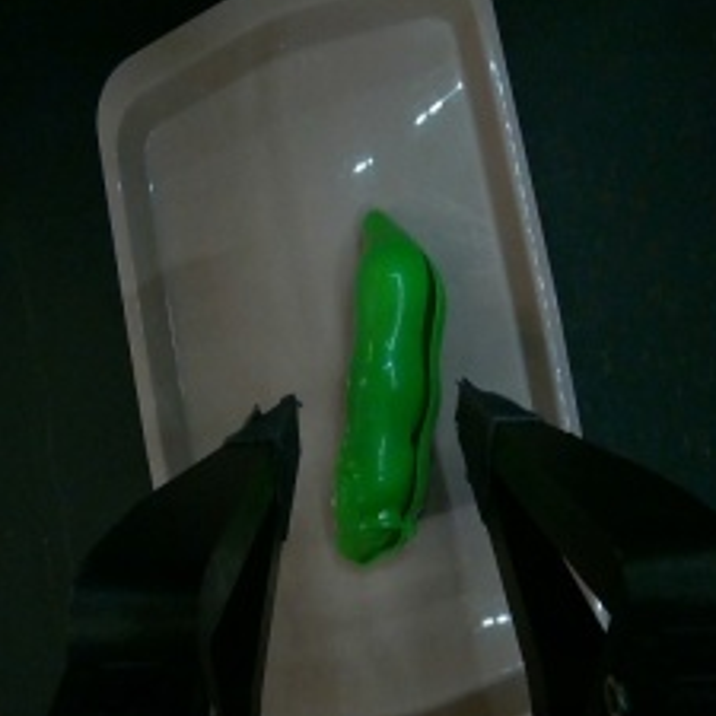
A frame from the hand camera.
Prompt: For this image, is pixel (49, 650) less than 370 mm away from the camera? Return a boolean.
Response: True

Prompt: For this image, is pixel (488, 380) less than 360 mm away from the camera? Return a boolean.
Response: True

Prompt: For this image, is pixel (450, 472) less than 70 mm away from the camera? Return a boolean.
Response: False

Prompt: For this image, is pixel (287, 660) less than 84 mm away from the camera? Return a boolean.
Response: False

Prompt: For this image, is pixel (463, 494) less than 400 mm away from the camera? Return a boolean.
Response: True

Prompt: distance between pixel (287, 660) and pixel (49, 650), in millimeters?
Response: Approximately 89 mm.

